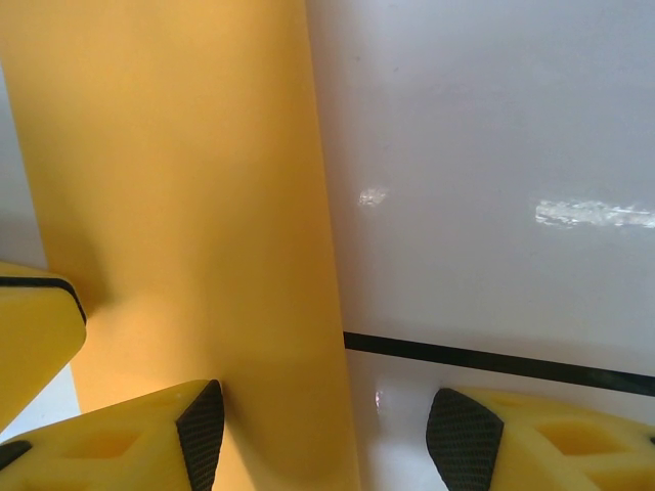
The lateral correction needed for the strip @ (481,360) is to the right.
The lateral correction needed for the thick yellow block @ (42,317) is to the left.
